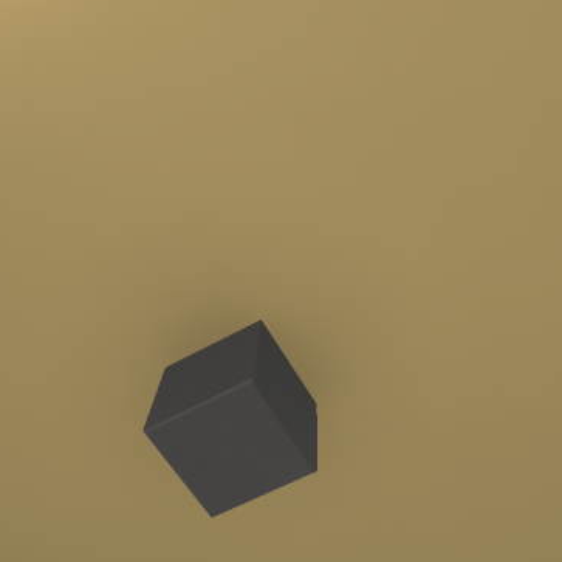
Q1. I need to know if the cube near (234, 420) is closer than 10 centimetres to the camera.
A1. nope

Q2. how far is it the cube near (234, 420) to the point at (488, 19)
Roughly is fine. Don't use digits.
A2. eleven centimetres

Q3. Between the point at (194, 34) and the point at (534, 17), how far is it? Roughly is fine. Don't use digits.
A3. seven centimetres

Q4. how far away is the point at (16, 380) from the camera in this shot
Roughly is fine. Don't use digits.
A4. twenty centimetres

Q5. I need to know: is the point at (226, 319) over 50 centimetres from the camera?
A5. nope

